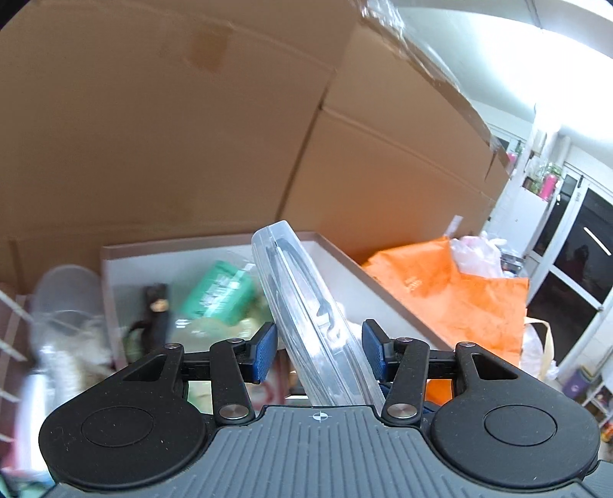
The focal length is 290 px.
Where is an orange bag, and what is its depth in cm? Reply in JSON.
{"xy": [479, 310], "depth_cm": 51.0}
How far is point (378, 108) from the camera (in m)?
0.363
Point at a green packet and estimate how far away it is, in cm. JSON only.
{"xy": [224, 293], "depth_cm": 30.1}
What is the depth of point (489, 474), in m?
0.037
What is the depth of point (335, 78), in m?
0.294
